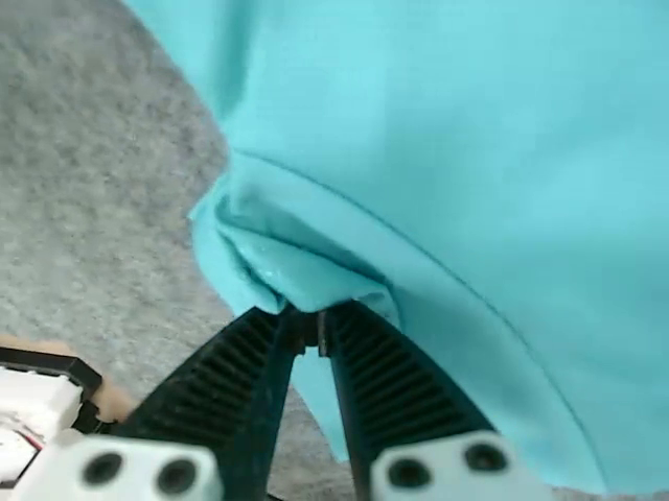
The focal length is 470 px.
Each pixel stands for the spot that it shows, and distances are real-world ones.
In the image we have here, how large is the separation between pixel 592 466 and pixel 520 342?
0.048 metres

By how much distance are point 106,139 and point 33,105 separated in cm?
1.9

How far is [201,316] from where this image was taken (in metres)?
0.153

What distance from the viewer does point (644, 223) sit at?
0.315 ft

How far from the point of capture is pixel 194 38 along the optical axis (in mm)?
92

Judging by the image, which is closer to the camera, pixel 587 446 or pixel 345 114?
pixel 345 114

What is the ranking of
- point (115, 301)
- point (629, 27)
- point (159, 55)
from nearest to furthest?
point (629, 27), point (159, 55), point (115, 301)

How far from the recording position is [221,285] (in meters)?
0.133

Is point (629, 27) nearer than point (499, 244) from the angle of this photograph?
Yes

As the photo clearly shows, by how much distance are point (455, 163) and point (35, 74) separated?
0.324ft

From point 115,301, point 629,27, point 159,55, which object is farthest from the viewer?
point 115,301

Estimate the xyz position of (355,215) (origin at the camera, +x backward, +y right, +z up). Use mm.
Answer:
(-110, 6, 7)

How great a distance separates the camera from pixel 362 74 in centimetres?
9.2

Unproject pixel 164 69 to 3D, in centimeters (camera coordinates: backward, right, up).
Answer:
(-10.3, -3.6, 3.8)

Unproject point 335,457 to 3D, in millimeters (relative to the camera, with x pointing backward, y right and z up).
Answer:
(-187, 2, -85)

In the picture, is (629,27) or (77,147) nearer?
(629,27)

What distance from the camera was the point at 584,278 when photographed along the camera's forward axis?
10.6 cm

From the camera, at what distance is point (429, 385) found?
92 millimetres

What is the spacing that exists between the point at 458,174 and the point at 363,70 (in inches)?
1.15

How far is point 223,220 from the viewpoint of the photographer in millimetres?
116

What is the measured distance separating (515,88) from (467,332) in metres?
0.062

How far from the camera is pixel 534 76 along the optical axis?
87mm
